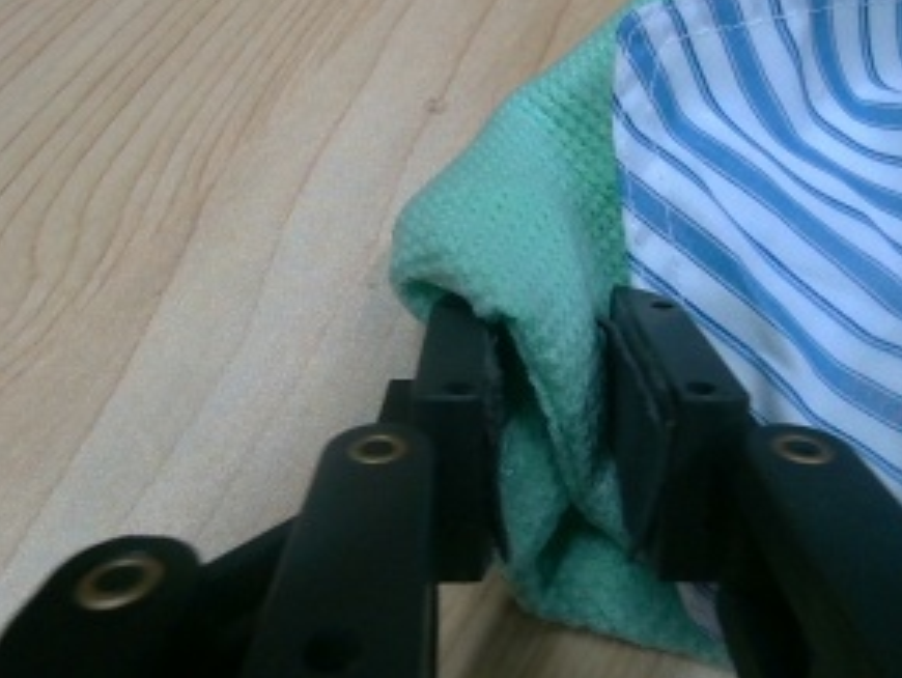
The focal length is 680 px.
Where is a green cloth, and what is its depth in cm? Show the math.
Position in the image: (511, 228)
Opposite edges: (497, 115), (584, 627)
Size in pixels = sqrt((584 - 497)^2 + (627 - 115)^2) = 519 px
True size ≈ 7.8 cm
Depth = focal length * true size / size in pixels = 680 * 7.8 / 519 = 10.2 cm
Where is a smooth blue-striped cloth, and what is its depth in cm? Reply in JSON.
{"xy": [884, 141], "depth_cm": 12.2}
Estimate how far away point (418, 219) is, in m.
0.10
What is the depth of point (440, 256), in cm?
9.2
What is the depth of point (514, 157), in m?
0.10
